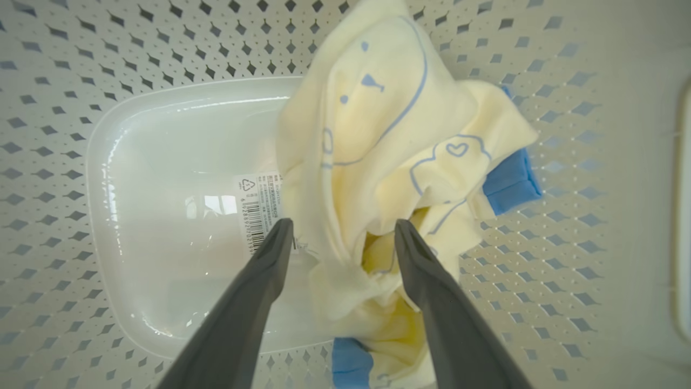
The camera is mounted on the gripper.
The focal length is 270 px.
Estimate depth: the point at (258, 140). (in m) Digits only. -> 0.176
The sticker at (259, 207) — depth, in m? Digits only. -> 0.185
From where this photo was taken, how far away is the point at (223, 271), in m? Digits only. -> 0.183
